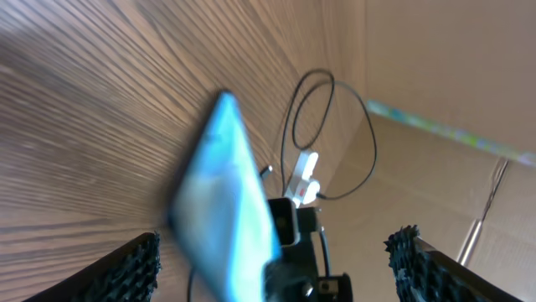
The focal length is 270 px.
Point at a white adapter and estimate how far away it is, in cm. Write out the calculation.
Pixel: (304, 185)
Endpoints: (293, 174), (319, 185)
Size in pixels = √((319 − 293)² + (185 − 174)²) = 28 px
Physical size ≈ 6.3 cm
Distance from the camera = focal length × physical size / size in pixels = 270 × 6.3 / 28 = 60.8 cm
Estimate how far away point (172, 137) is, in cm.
27.1
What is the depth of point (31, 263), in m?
0.20
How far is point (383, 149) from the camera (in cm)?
94.2
